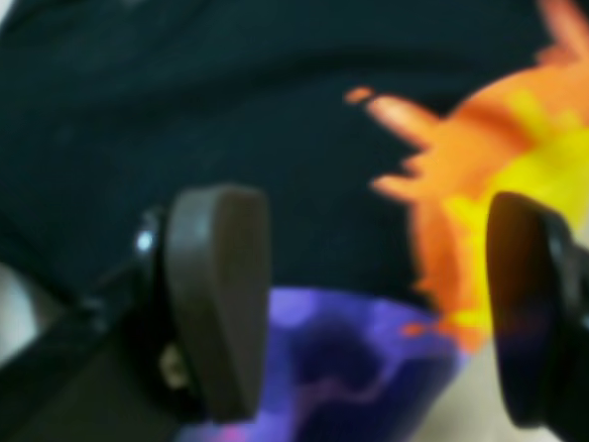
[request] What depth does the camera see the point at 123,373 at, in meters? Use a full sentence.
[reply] The point at 123,373 appears at a camera distance of 0.080 m.
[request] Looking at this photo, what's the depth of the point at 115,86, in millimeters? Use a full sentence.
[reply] Along the camera's viewing axis, the point at 115,86 is 244 mm out.
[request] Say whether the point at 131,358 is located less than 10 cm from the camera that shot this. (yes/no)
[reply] yes
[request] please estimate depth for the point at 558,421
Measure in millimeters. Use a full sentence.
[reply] From where the picture was taken, the point at 558,421 is about 82 mm away.
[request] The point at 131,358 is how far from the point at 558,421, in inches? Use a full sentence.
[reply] distance from the point at 558,421 to the point at 131,358 is roughly 2.6 in
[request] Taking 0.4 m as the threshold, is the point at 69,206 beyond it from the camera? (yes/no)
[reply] no
